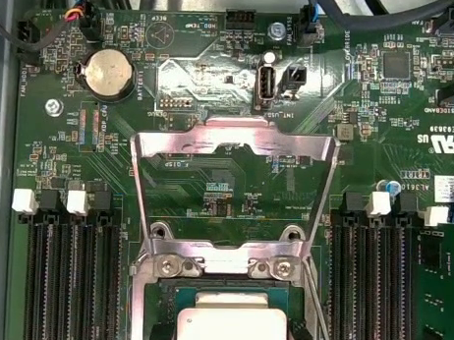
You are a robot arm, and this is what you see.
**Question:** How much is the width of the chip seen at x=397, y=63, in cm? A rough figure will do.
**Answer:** 1 centimetre or so.

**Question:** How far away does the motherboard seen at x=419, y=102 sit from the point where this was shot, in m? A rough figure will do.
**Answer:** Its depth is about 0.17 metres.

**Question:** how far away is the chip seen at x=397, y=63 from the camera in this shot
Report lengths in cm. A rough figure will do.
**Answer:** 17 centimetres or so.

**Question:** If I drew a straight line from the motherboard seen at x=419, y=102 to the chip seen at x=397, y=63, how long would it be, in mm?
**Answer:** About 19 millimetres.

